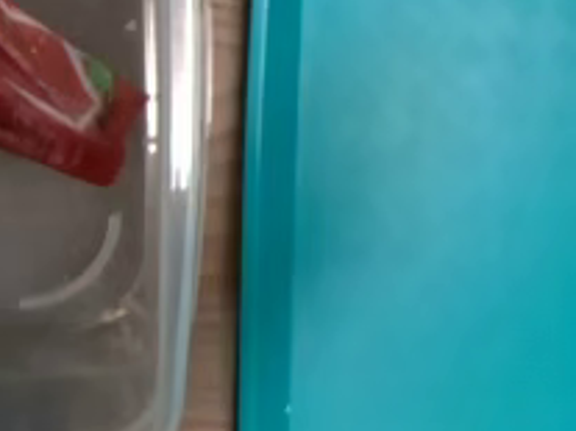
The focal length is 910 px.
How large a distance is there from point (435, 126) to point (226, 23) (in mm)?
74

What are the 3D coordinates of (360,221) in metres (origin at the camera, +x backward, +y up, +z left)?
(-0.307, -0.002, -0.025)

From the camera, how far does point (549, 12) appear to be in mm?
302

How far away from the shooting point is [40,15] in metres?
0.290

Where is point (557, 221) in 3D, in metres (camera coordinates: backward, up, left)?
(-0.312, -0.002, -0.096)

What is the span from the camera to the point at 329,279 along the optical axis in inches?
12.16

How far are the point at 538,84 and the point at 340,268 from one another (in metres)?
0.093

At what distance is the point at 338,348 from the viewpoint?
312 mm

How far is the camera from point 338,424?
1.036 ft

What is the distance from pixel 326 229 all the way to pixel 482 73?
0.075 metres

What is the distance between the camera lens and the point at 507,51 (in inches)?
11.94

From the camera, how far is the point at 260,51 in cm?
29.0

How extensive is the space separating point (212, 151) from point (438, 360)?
10.4 cm

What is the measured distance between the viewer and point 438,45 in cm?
30.2

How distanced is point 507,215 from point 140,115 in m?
0.124

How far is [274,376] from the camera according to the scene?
1.011 ft

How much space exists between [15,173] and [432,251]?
5.14 inches

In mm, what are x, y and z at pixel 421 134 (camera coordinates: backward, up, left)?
(-305, 27, -45)
